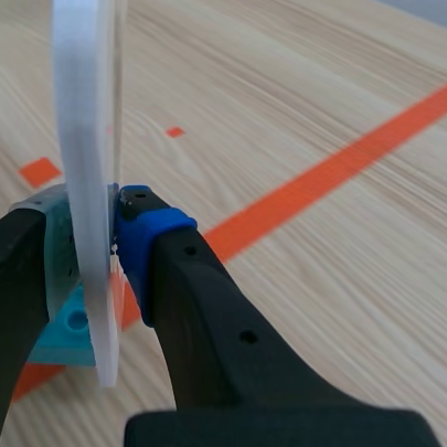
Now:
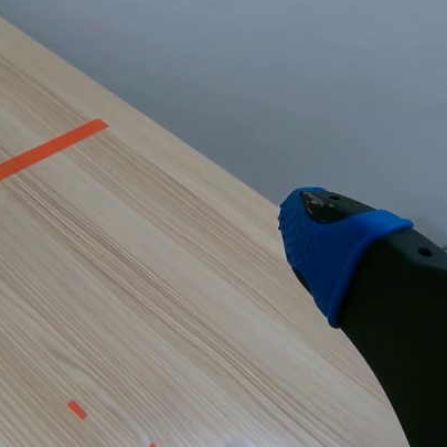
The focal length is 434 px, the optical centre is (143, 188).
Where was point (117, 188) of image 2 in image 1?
out of view
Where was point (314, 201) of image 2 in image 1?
on the gripper
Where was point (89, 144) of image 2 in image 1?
out of view
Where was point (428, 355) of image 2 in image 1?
on the gripper
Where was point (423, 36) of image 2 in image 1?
out of view
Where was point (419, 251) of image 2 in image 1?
on the gripper
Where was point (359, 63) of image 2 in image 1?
out of view
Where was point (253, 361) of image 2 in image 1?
out of view
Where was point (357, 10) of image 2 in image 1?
out of view
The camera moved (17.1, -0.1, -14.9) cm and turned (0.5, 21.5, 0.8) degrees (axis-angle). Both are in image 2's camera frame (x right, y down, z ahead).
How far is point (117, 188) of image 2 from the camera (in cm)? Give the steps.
In image 1: out of view, so can't triangulate
Depth by eye ≈ 47.7 cm
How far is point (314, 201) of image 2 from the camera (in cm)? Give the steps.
In image 1: it moves with the camera, so can't triangulate
Depth by eye ≈ 9.7 cm
